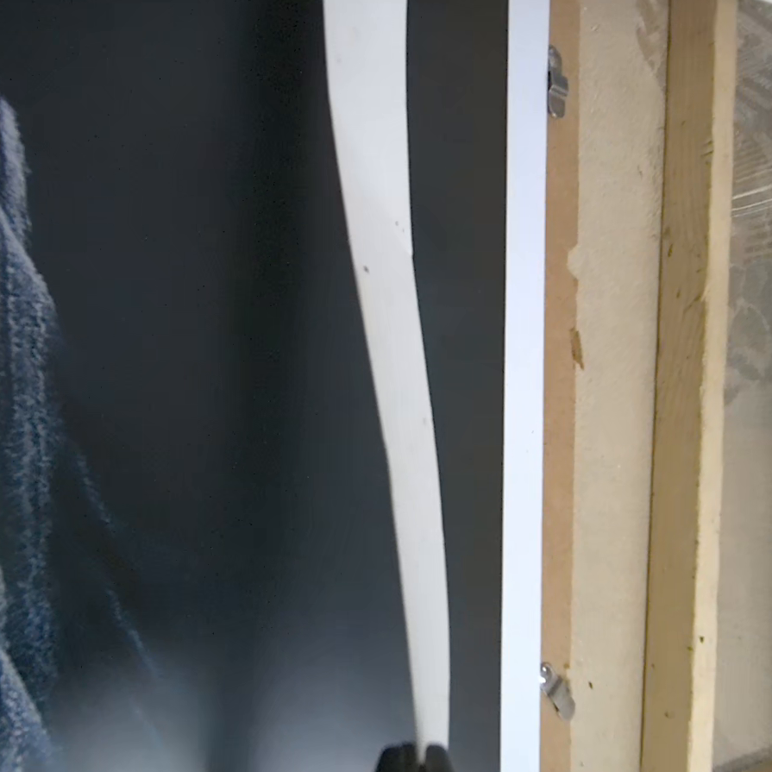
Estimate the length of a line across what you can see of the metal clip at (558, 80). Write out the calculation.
Physical size ≈ 2.2 cm
Endpoints: (558, 52), (558, 117)
Apparent size = 117 - 52 = 65 px
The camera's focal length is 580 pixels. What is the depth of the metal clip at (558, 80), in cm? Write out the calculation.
Distance = focal length * physical size / apparent size = 580 * 2.2 / 65 = 19.6 cm
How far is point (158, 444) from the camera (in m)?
0.134
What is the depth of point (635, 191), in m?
0.224
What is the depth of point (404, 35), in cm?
16.7
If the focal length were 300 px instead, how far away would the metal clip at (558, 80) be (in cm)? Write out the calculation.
Distance = focal length * physical size / apparent size = 300 * 2.2 / 65 = 10.2 cm
